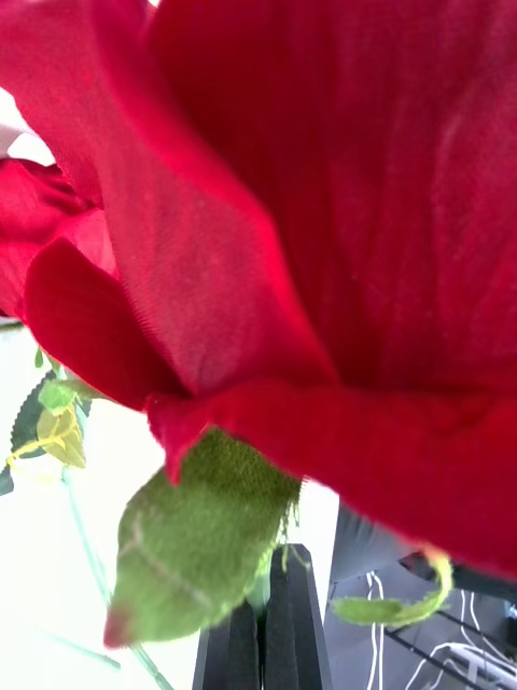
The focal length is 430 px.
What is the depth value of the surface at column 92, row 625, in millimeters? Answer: 240
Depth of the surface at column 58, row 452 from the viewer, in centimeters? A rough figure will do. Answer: 20
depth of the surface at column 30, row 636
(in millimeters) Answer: 218
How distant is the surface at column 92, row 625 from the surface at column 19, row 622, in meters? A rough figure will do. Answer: 0.04
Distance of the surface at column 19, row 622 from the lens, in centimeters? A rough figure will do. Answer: 21
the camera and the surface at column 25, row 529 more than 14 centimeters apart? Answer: Yes.
